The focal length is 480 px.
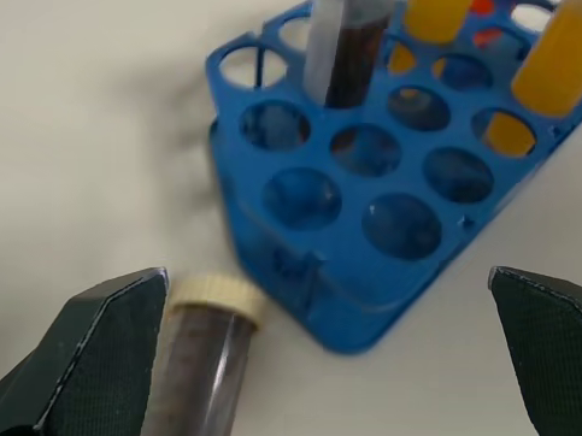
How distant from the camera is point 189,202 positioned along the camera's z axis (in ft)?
0.71

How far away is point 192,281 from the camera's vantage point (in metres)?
0.17

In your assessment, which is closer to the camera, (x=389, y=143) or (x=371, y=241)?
(x=371, y=241)

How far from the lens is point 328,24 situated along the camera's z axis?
0.16 meters

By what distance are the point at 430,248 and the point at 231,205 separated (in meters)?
0.09

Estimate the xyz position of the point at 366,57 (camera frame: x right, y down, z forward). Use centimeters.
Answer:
(2.7, -5.7, 17.4)

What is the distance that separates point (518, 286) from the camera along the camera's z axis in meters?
0.09

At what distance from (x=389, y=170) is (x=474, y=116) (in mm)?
47

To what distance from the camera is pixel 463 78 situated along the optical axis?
0.22m

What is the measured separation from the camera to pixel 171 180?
22.3cm

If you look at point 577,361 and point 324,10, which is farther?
point 324,10

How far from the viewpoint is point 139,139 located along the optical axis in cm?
23.5

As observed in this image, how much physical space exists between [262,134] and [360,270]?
0.07 meters

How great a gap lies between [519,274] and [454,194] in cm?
9.6

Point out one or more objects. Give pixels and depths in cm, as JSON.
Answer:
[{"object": "cream cap", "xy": [218, 294], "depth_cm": 16.1}]

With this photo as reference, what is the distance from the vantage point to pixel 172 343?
15.6 cm

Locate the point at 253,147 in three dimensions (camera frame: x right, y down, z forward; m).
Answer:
(-0.013, -0.025, 0.175)
